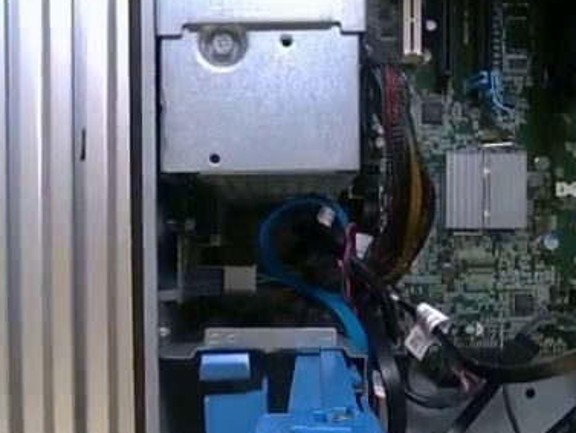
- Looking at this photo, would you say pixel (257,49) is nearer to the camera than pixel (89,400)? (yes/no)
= yes
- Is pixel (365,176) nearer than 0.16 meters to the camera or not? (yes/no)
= no
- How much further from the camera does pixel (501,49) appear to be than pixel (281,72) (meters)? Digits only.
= 0.148
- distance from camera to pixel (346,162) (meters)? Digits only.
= 0.192
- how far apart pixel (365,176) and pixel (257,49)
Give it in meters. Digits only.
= 0.148
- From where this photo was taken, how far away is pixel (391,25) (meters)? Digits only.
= 0.339
